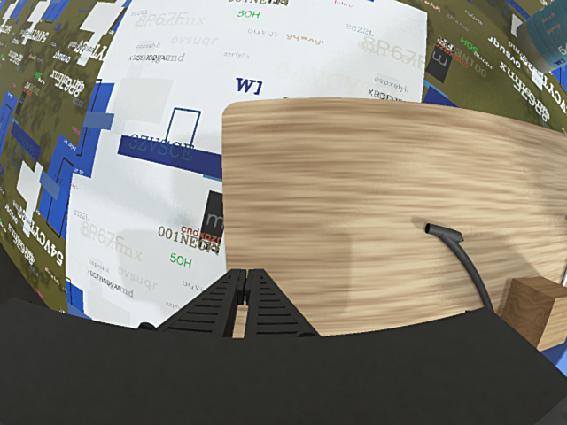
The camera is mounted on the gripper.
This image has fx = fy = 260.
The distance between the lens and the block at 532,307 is 97 mm.
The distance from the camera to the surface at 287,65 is 122 mm.
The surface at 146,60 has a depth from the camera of 127 mm.
